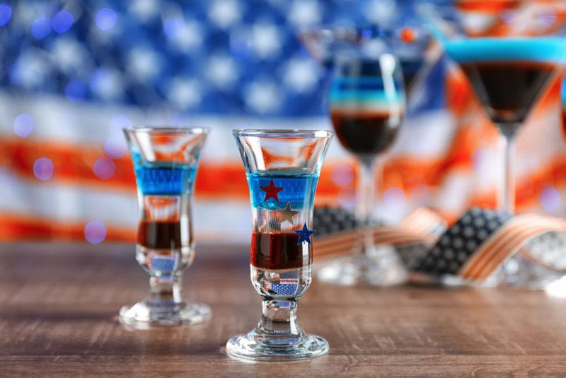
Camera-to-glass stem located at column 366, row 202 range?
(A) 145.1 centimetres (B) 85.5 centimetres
B
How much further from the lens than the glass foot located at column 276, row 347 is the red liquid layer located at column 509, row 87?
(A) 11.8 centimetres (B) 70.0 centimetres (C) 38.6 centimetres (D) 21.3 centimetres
D
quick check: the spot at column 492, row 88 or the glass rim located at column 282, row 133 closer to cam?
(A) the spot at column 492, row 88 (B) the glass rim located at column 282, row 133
B
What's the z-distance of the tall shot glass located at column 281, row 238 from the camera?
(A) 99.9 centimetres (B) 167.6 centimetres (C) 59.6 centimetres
C
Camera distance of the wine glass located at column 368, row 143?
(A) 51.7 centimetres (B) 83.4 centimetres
B
